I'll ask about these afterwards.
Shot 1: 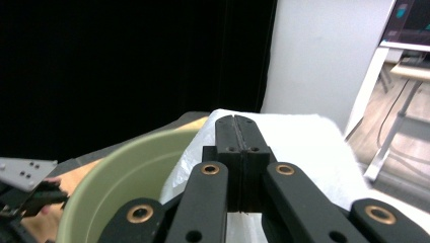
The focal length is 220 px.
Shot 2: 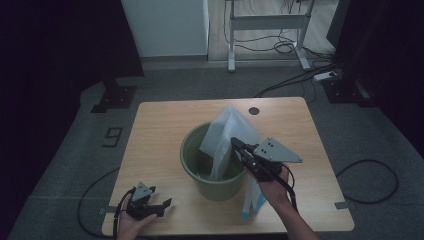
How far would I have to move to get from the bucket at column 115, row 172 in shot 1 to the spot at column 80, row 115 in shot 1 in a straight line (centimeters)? roughly 115cm
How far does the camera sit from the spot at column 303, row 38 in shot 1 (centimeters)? roughly 165cm
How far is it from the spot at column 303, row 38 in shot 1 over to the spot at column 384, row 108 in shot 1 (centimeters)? roughly 180cm
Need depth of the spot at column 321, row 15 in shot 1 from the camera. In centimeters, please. roughly 153cm
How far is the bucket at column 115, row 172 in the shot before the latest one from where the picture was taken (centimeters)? roughly 23cm
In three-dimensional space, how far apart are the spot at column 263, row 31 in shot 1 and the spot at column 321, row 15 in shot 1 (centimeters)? roughly 44cm
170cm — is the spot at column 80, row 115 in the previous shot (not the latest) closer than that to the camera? yes
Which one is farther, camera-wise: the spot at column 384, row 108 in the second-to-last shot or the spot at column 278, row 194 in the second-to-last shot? the spot at column 384, row 108 in the second-to-last shot
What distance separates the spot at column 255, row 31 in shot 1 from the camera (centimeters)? roughly 148cm
